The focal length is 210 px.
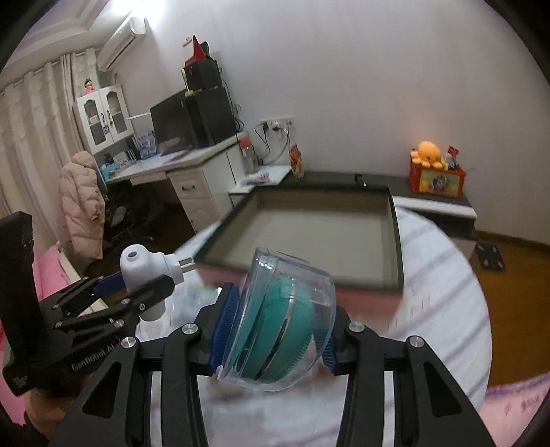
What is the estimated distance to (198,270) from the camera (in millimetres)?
304

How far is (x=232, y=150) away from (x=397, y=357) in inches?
55.27

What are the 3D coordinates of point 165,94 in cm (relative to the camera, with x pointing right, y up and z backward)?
(-94.6, 127.7, -141.6)

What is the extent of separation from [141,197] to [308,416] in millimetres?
2128

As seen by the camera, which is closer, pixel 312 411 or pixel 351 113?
pixel 312 411

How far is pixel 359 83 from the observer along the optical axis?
35.51 inches

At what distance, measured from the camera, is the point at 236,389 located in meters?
0.18

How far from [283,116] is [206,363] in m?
1.44

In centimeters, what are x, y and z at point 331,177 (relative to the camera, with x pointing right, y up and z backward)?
(37.7, 36.1, -124.7)

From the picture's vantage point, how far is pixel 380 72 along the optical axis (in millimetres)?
802

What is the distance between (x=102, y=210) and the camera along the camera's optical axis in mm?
1298

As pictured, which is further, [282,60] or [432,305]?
[282,60]

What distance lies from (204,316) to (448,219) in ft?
3.92

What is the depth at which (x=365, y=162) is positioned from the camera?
3.941ft

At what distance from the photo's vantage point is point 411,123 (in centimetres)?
90.9

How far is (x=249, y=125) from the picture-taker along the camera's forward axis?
53.68 inches

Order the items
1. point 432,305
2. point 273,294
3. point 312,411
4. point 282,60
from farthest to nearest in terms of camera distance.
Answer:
point 282,60 → point 432,305 → point 312,411 → point 273,294

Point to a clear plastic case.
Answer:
[282,320]
